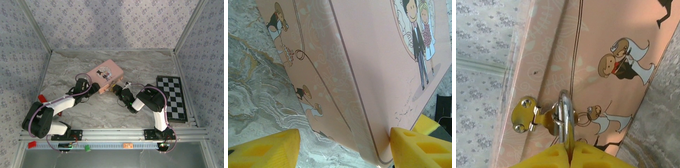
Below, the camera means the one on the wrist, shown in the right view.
Depth to the pink illustrated tin box near (614, 27), please.
Approximately 0.096 meters.

How far into the scene is the point at (620, 148), counting from the camera?
Its depth is about 0.137 meters.

The small padlock near (565, 112) is how far from the camera?
Its depth is about 0.088 meters.

